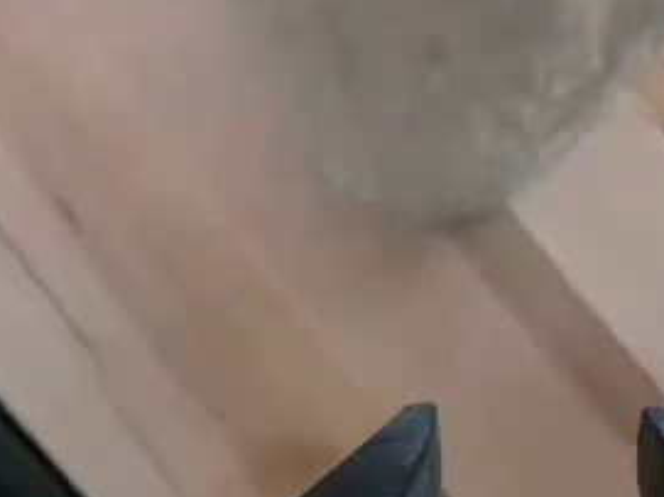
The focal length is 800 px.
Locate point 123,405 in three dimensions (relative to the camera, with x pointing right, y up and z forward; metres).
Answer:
(-0.038, -0.029, 0.155)

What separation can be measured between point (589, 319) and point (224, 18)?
91mm

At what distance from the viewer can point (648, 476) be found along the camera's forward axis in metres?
0.093

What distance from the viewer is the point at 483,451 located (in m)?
0.148

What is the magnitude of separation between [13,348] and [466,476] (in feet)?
0.287

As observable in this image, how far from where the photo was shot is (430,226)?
0.500 feet

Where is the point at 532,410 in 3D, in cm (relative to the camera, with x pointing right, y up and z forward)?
(3.9, -3.1, 14.7)

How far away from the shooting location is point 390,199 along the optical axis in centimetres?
14.9

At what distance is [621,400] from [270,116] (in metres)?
0.087

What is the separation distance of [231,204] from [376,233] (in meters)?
0.028

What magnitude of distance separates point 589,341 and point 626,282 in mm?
14

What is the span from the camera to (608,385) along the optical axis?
0.480 ft

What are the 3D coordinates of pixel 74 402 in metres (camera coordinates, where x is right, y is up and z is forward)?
(-0.047, -0.029, 0.156)

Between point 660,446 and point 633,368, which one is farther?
point 633,368

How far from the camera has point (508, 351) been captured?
0.488 ft

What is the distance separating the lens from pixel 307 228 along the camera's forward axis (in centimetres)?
15.5

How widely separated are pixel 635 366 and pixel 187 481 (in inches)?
3.46

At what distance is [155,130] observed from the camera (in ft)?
0.523

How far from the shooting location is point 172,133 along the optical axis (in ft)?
0.522

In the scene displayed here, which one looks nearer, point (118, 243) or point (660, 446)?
point (660, 446)

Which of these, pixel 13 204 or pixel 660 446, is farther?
pixel 13 204
